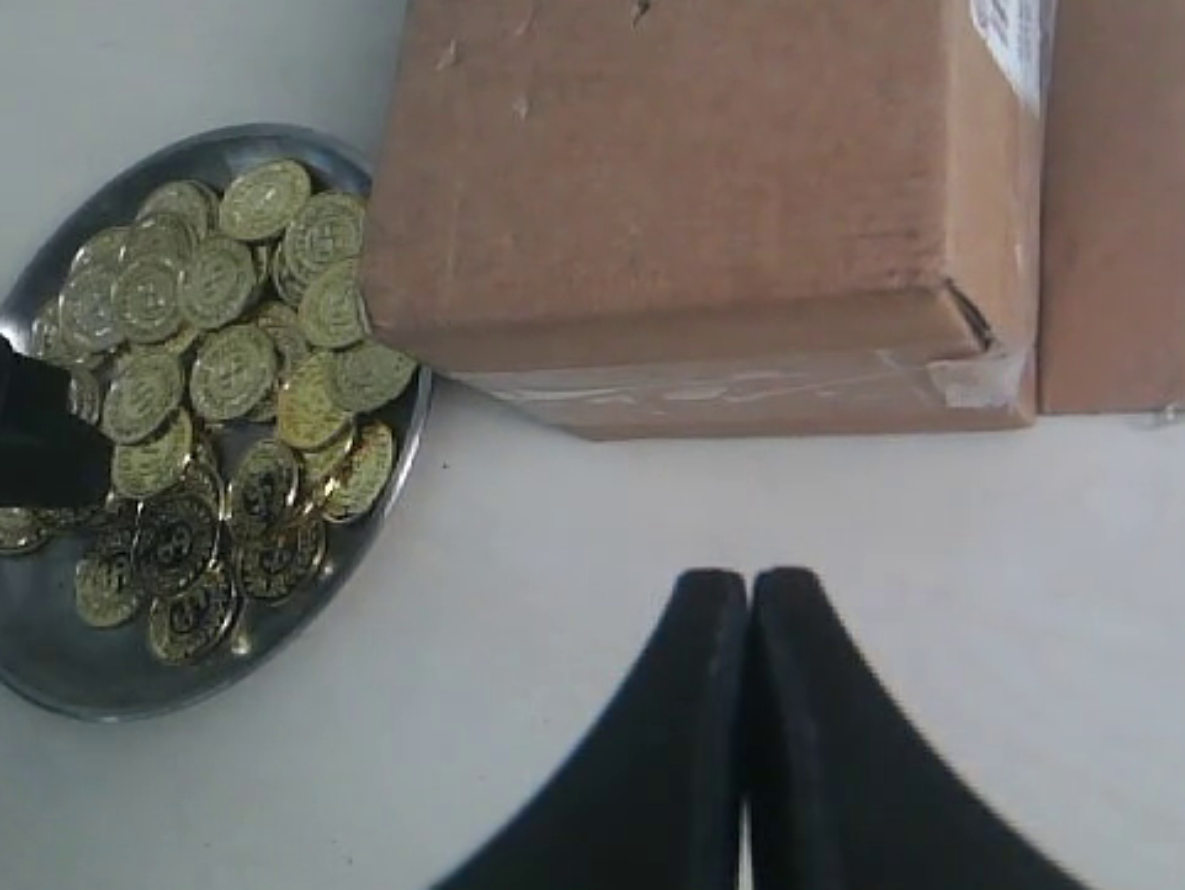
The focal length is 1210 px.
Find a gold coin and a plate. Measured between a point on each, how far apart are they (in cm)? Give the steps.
Gold coin: at (272, 191), depth ≈ 42.9 cm
Plate: at (70, 666), depth ≈ 39.7 cm
Gap in the image plane ≈ 16.6 cm
Depth gap = 42.9 - 39.7 = 3.2 cm
Total distance = √(gap in the image plane² + depth gap²) = √(16.6² + 3.2²) = 16.9 cm
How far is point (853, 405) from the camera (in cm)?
29.9
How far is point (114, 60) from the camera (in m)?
0.514
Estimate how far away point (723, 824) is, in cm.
7.6
